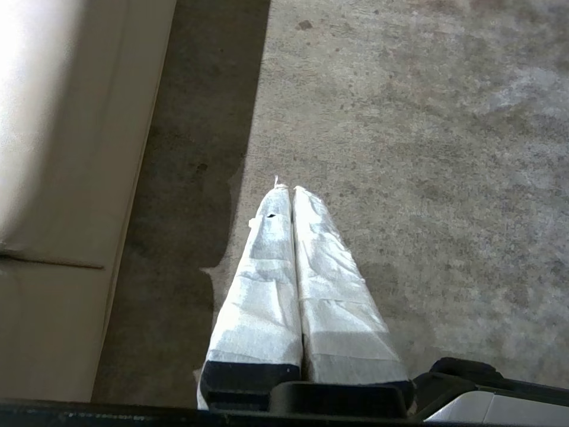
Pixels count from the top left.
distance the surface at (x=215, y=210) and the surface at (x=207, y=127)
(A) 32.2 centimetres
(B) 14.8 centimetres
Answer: B
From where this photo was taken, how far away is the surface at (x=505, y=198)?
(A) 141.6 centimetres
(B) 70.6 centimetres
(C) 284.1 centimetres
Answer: B
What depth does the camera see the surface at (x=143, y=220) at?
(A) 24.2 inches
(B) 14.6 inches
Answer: A
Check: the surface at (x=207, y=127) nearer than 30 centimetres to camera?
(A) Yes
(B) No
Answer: B
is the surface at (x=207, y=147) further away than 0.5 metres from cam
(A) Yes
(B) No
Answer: A
